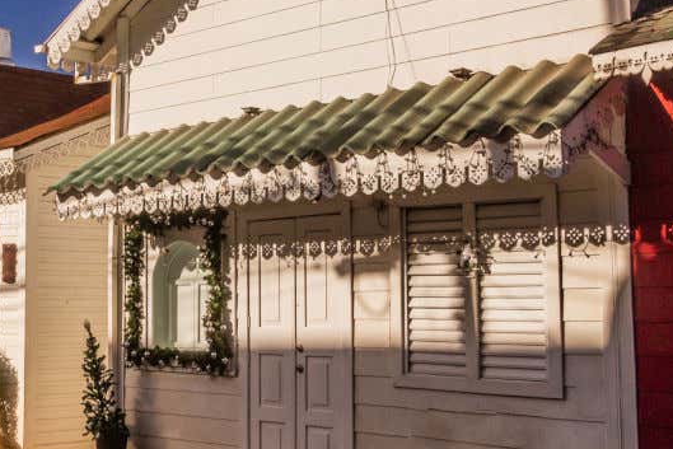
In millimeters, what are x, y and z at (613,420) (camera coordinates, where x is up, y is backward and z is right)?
(-1378, -8611, 1938)

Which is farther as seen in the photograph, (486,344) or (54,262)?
(54,262)

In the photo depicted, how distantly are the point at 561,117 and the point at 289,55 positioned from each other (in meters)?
3.87

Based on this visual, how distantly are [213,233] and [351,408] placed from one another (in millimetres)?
2328

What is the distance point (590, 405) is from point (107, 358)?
19.3 feet

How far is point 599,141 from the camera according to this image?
27.0 feet

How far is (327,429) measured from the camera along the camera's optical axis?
34.3ft

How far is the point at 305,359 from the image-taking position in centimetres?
1066

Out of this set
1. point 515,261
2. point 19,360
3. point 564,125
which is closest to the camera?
point 564,125

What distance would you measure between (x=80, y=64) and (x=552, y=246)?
20.7ft

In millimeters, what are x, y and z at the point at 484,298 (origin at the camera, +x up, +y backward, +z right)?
(-577, -9430, 1147)

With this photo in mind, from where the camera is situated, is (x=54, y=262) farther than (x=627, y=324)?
Yes

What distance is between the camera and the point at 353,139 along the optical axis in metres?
8.99

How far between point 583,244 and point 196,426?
4.58 meters

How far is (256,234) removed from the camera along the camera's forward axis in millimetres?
11162

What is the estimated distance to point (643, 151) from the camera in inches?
339

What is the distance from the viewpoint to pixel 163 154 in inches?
430

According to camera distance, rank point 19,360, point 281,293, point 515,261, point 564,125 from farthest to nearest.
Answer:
point 19,360 > point 281,293 > point 515,261 > point 564,125

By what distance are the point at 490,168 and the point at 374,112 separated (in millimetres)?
1667

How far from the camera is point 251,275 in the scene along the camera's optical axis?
36.7 ft

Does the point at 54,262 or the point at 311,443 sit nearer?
the point at 311,443

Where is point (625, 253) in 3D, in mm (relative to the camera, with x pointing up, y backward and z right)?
(-201, -8627, 2034)

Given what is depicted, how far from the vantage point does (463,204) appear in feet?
31.3
